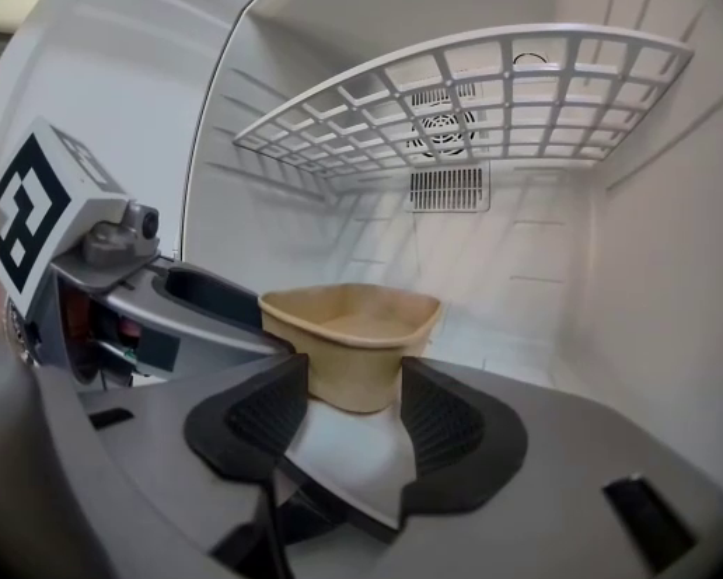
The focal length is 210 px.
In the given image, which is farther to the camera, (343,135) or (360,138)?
(360,138)

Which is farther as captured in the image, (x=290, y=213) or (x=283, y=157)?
(x=290, y=213)

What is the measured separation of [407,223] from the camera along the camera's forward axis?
25.9cm

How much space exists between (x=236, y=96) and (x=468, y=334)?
384 millimetres

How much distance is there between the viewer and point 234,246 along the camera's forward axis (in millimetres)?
206

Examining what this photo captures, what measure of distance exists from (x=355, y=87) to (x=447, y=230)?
0.948ft

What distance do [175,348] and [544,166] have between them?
1.084 feet

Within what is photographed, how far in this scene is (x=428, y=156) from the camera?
20.5cm

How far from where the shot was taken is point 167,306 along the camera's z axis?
8.2 cm

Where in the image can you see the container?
(350,334)

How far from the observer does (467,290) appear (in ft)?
0.758

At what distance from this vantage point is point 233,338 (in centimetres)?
9.0

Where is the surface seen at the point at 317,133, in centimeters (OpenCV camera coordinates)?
(-6.6, -22.9, 25.9)

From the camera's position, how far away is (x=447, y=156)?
0.192 m

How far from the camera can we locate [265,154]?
0.207 metres

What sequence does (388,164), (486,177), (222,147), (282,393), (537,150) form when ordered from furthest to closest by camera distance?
1. (388,164)
2. (486,177)
3. (222,147)
4. (537,150)
5. (282,393)

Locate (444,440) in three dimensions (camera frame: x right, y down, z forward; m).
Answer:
(0.031, 0.058, 0.070)

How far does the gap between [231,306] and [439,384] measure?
0.538 ft
